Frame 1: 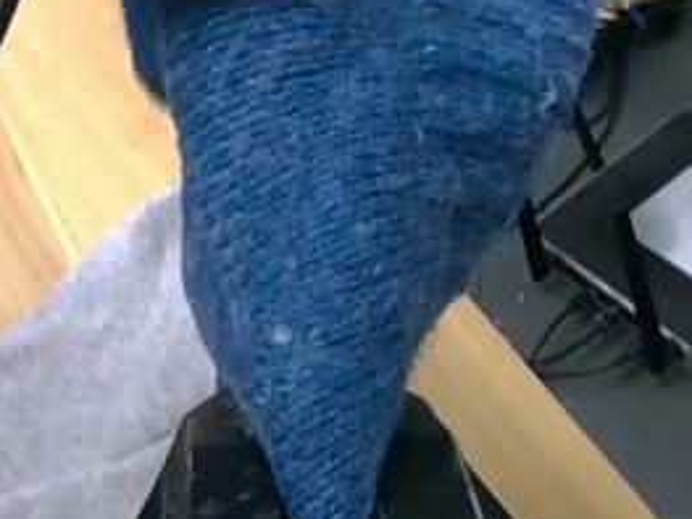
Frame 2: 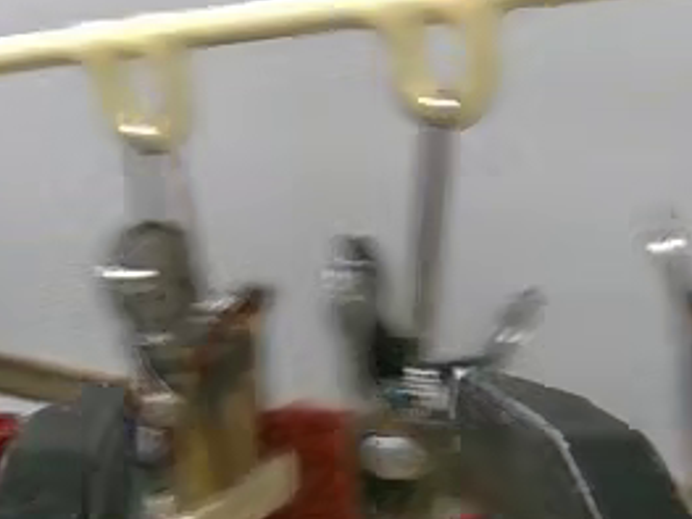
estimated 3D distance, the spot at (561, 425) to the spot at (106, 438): 4 cm
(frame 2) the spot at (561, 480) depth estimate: 8 cm
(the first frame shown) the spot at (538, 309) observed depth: 107 cm
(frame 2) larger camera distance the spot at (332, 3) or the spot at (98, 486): The spot at (332, 3)
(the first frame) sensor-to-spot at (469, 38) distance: 9 cm
